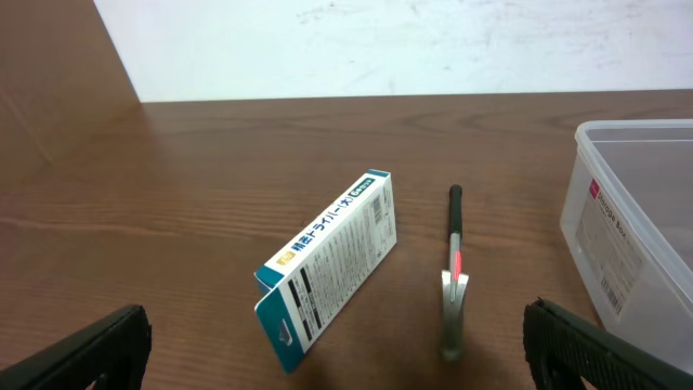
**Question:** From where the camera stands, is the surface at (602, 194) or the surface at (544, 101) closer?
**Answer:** The surface at (602, 194).

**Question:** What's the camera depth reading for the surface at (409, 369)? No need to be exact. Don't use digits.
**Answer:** Twenty-four centimetres.

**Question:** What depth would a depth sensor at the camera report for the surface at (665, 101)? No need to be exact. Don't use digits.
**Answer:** Fifty centimetres.

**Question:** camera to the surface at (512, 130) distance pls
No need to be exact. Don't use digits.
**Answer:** Forty-seven centimetres.

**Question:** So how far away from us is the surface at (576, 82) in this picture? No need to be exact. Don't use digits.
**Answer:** Fifty-four centimetres.

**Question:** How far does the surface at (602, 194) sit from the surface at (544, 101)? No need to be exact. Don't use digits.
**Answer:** Thirty-six centimetres.

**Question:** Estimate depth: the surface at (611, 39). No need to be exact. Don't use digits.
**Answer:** Fifty centimetres.

